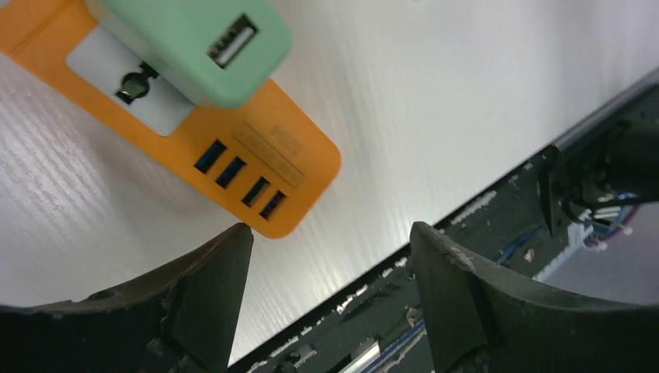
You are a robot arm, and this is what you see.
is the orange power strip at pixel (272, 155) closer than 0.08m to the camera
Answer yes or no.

no

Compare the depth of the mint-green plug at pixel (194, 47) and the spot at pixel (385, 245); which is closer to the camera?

the mint-green plug at pixel (194, 47)

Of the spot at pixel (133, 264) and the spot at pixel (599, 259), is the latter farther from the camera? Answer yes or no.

yes

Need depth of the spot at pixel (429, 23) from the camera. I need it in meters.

0.189m

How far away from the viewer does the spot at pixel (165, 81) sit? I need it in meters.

0.107m

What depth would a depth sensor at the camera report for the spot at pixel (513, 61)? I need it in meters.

0.231m

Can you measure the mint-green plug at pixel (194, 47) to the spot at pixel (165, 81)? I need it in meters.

0.045m

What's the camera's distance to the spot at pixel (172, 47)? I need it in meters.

0.068m

